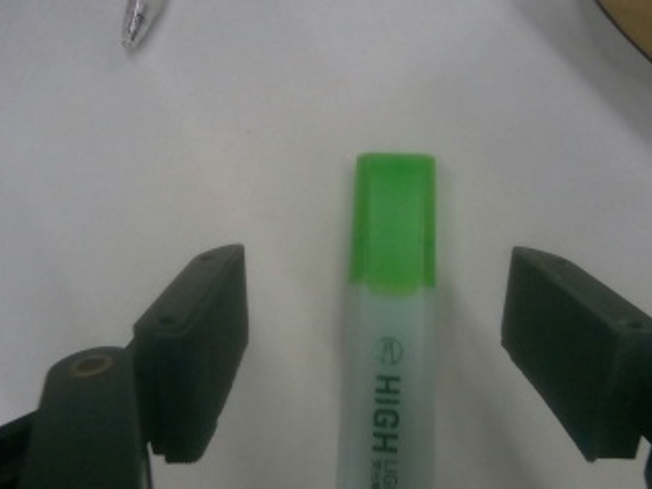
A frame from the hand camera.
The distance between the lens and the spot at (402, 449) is 11.0 cm.
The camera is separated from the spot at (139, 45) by 16.3 cm.
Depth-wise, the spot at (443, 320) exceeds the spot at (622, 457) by 6.1 cm.
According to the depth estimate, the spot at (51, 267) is 14.7 cm from the camera.
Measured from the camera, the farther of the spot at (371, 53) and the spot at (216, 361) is the spot at (371, 53).
